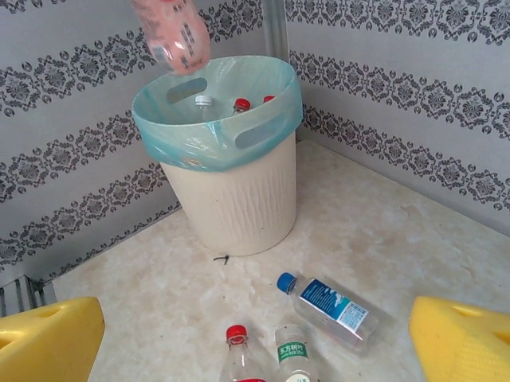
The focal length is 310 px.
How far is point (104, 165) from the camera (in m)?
0.657
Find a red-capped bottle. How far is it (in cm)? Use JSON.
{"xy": [237, 350], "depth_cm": 43.4}
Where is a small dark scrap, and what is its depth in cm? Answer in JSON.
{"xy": [225, 258], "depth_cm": 61.0}
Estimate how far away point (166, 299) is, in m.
0.559
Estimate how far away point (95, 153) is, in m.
0.635
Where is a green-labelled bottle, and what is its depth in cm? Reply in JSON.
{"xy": [294, 353], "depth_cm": 41.2}
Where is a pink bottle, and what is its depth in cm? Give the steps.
Location: (171, 33)
Edges: (146, 42), (202, 21)
Size in pixels = √((202 - 146)² + (42 - 21)²) = 60 px
Actual size ≈ 6.7 cm
Distance = focal length × actual size / size in pixels = 310 × 6.7 / 60 = 34.6 cm
